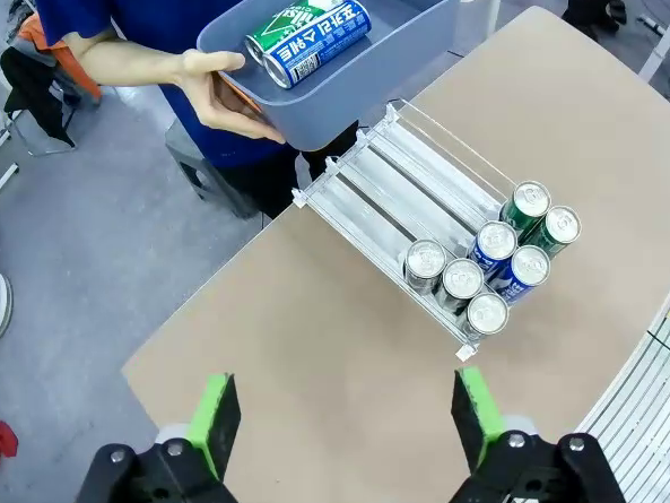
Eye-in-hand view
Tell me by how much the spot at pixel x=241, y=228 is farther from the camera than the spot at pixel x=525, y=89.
38.8 inches
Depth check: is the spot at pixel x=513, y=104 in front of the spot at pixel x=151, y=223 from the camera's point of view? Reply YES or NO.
YES
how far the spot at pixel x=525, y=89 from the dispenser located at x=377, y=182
14.3 inches
